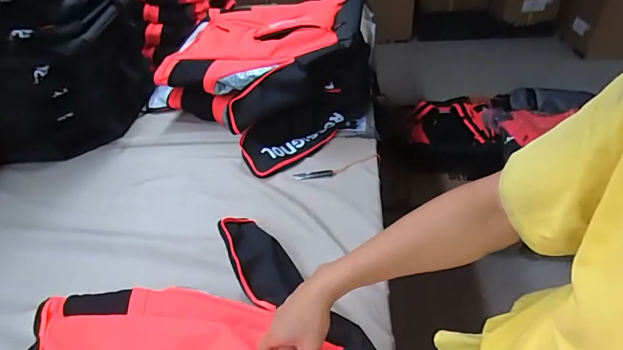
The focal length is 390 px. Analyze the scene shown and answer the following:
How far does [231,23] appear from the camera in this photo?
1.28 metres

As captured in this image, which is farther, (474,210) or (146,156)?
(146,156)

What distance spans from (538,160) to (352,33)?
2.426 ft

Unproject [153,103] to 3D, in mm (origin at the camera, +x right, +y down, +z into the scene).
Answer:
(-509, -230, 1254)

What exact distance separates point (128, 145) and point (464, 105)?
1.64 metres

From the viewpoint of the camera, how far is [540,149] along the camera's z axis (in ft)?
1.21

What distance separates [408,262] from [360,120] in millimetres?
702

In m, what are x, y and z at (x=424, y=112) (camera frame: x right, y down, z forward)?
(0.588, -0.323, 2.025)

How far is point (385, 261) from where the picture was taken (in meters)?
0.48

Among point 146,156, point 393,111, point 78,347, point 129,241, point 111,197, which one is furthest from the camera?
point 393,111

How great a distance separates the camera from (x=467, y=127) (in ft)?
5.87

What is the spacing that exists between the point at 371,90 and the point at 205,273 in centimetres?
72.7

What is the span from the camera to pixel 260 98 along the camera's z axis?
3.237 ft

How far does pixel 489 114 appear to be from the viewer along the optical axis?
1877 millimetres

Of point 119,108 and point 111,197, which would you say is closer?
point 111,197

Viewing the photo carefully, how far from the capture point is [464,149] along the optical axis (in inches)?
67.75

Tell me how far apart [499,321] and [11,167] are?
1.22 metres

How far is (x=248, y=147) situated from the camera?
1.00m

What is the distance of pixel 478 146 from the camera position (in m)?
1.71

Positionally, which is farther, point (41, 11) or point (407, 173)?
point (407, 173)

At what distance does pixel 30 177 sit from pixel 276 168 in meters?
0.66

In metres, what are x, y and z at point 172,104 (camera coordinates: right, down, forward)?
(-0.406, -0.207, 1.141)

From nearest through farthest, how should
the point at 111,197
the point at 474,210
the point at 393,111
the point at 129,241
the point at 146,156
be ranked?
the point at 474,210, the point at 129,241, the point at 111,197, the point at 146,156, the point at 393,111
